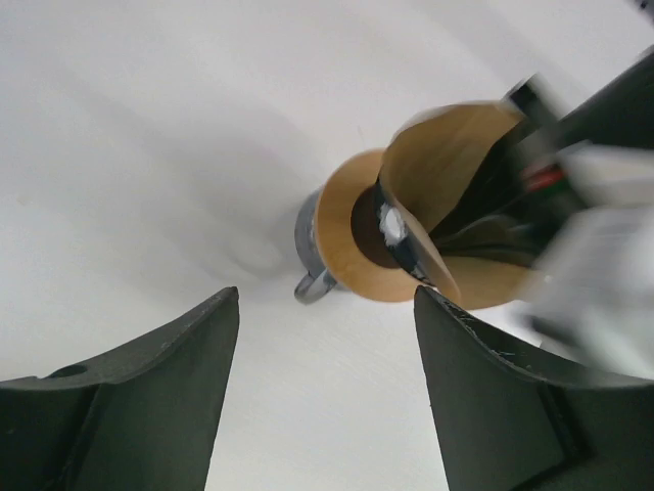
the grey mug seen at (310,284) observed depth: 39.1cm
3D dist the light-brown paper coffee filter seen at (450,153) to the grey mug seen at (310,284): 20.2cm
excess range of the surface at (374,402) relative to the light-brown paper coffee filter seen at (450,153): 16.8cm
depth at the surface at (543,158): 15.3cm
